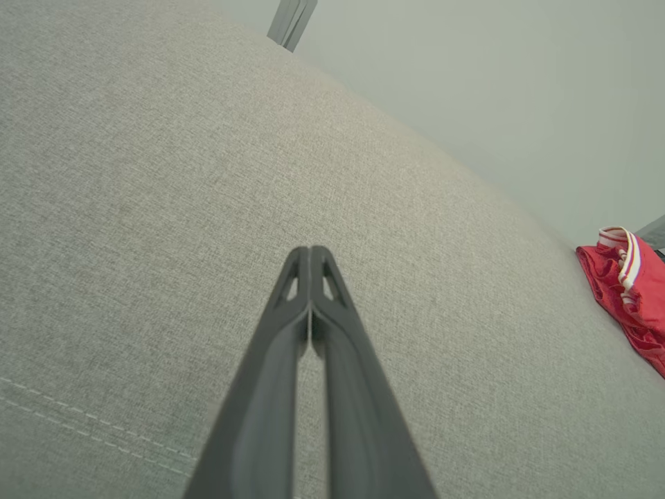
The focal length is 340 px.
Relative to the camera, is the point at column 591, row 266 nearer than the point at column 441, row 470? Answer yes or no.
no
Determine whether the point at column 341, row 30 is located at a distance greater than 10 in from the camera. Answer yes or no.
yes
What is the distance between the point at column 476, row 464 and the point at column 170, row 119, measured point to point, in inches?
11 in
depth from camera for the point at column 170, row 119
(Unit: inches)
It's roughly 8 in from the lens.
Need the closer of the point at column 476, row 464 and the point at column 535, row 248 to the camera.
The point at column 476, row 464 is closest.
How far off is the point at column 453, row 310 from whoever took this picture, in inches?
Maybe 10 in.
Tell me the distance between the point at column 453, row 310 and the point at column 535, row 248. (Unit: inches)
Best guess: 8 in.
